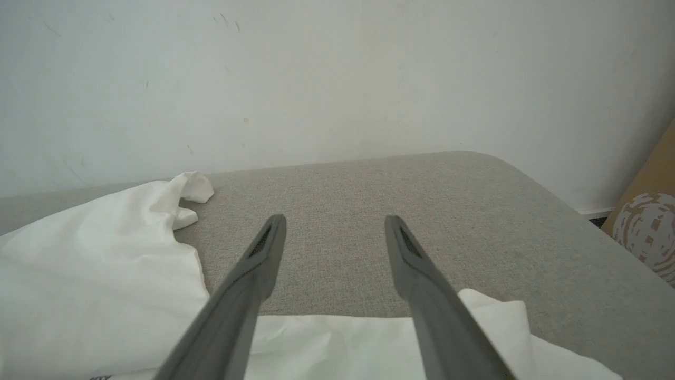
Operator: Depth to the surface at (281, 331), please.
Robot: 17.3 cm
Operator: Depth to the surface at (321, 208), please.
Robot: 29.9 cm
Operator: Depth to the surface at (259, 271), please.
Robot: 8.1 cm
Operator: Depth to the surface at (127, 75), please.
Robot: 42.4 cm
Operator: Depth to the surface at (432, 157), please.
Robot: 40.5 cm
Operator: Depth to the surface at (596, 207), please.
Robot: 65.4 cm
